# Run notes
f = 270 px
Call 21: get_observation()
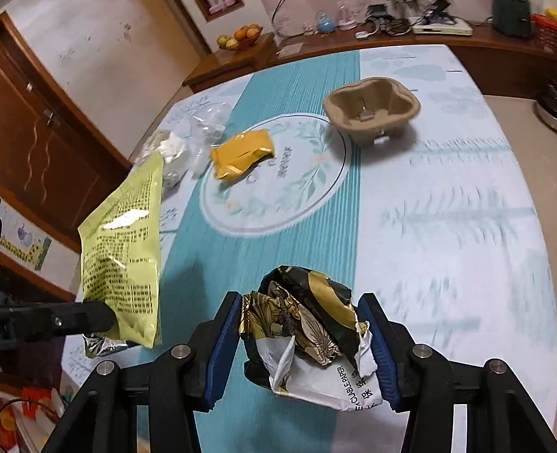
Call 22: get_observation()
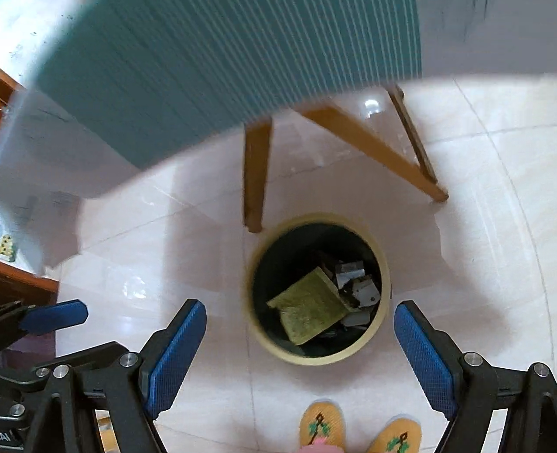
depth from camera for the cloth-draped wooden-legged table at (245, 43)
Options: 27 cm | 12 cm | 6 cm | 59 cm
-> 12 cm
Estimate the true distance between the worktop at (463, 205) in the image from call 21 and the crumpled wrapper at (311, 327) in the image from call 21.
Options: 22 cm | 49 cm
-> 22 cm
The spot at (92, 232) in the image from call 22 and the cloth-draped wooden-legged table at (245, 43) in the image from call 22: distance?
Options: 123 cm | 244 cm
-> 123 cm
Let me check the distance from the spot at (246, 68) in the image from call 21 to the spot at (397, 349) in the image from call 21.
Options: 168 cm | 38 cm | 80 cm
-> 168 cm
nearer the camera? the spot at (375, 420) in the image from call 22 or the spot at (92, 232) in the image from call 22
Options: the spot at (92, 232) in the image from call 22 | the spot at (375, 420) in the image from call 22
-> the spot at (375, 420) in the image from call 22
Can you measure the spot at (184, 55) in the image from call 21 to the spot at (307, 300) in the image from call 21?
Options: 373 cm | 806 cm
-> 373 cm
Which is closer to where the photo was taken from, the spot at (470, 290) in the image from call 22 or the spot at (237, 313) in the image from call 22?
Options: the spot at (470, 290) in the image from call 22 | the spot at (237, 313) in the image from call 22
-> the spot at (470, 290) in the image from call 22
